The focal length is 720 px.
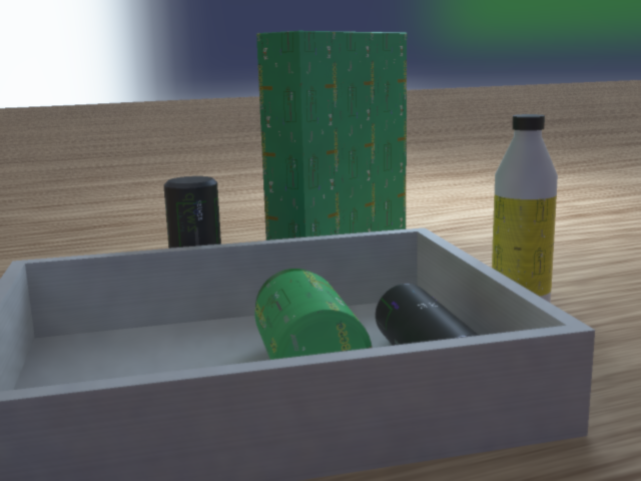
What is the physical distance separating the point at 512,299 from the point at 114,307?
1.198ft

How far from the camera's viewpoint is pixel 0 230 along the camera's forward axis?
1115 millimetres

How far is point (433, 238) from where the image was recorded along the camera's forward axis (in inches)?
27.34

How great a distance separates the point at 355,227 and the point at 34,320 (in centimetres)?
35.7

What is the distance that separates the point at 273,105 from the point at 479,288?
11.75 inches

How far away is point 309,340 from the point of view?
50.2 cm

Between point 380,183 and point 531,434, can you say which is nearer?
point 531,434

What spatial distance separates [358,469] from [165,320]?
30.8cm

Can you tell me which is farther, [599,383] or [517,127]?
[517,127]

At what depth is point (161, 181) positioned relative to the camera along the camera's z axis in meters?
1.534

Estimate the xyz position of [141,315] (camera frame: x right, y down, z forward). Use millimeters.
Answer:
(-170, 71, 682)

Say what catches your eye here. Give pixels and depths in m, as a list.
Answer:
- bottle (526, 208): 0.682 m
- box (333, 132): 0.771 m
- jar (305, 317): 0.503 m

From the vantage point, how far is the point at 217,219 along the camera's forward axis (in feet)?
2.347

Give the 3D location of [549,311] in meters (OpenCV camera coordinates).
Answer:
(0.158, 0.049, 0.492)

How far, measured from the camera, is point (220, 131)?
8.488ft

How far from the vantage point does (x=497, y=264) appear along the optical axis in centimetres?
71.4

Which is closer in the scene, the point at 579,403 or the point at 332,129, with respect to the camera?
the point at 579,403

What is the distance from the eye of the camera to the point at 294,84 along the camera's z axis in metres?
0.724
